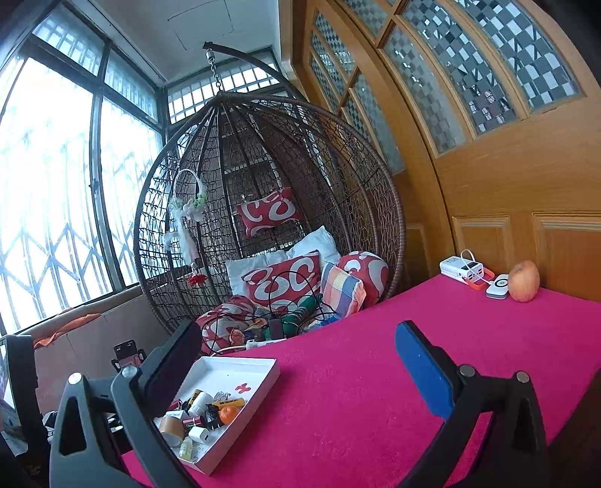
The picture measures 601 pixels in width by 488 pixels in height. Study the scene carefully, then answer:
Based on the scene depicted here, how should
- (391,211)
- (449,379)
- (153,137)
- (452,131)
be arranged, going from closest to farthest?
(449,379) → (452,131) → (391,211) → (153,137)

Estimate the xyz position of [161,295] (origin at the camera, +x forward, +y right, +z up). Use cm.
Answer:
(74.5, -51.1, -15.7)

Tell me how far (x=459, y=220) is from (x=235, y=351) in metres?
0.80

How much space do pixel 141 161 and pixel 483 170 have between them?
6.335 feet

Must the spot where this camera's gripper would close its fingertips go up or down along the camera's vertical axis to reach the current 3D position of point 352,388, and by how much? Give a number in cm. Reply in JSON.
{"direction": "down", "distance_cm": 20.3}

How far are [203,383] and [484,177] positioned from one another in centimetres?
88.0

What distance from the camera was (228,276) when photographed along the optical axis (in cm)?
113.6

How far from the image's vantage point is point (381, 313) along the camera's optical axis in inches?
22.51

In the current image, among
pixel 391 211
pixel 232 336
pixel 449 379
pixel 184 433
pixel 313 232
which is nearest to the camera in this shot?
pixel 449 379

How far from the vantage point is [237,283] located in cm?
109.6

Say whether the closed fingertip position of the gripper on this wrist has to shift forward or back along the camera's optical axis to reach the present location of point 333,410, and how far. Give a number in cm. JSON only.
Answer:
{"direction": "forward", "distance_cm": 18.2}

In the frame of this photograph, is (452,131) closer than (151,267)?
Yes

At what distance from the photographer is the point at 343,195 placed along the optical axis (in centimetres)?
111.8

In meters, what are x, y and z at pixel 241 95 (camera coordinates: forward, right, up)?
(0.733, -0.222, 0.616)

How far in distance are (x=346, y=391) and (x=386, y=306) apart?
31.0 centimetres

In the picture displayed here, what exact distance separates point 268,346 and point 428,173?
71.1cm

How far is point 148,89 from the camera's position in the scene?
1.43 metres

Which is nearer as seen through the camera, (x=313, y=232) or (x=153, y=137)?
(x=313, y=232)

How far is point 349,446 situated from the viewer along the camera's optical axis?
8.95 inches

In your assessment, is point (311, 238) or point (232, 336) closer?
point (232, 336)

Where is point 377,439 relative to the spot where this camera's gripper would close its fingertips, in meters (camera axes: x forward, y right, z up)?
(0.093, 0.105, -0.215)

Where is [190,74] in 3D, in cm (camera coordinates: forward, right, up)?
(162.1, -109.4, 181.1)

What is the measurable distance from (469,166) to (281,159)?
2.918 feet

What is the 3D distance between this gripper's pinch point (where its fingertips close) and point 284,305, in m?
0.89

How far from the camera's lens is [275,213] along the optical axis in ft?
3.79

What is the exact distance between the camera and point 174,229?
0.93 meters

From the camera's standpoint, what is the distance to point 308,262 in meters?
1.08
